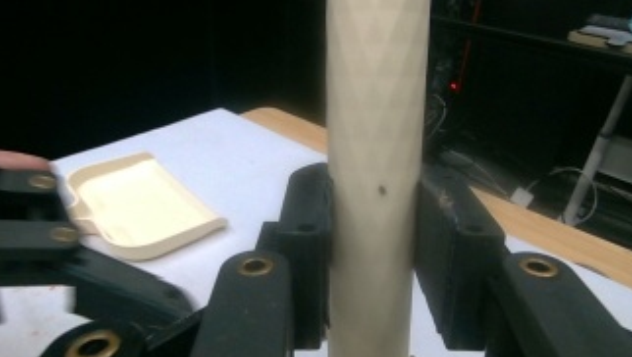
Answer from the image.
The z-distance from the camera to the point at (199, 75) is 131.0 cm.
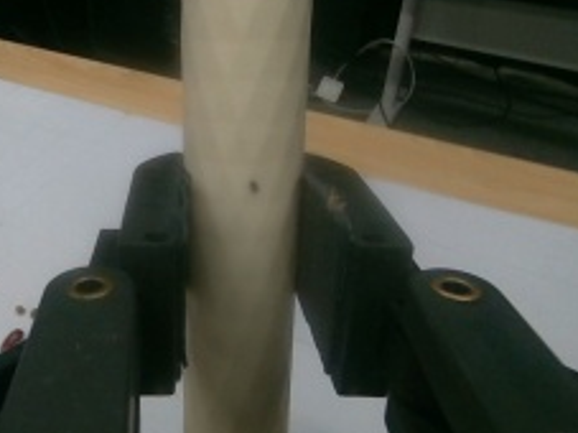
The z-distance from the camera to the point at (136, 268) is 7.4 cm.
